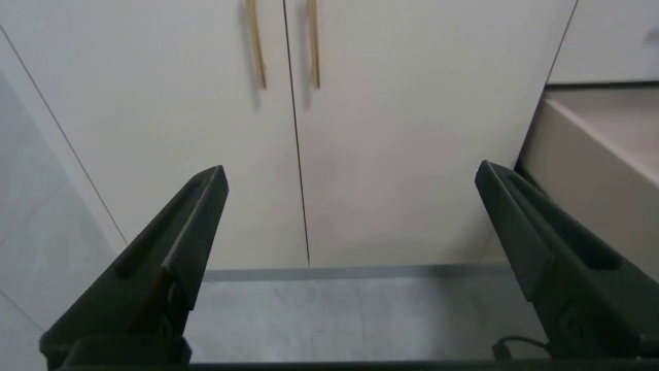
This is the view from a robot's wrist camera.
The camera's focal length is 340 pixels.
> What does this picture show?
A robot gripper's two dark fingers are in front of a white cabinet with two gold-coloured handles, above a grey tiled floor, with a drawer pulled out at the right.
> Which is more close to camera, the point at 485,145 or the point at 299,215?
The point at 485,145.
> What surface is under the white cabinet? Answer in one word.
Floor
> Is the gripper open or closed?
The gripper is open.
> Measure how far the point at 189,137 and the cabinet doors near 299,113 are from each other. Give it in inches. Roughly is fine.
8in.
> Ranking the cabinet doors near 299,113 and the point at 388,229 by distance from the camera, which comes out farther?
The point at 388,229.
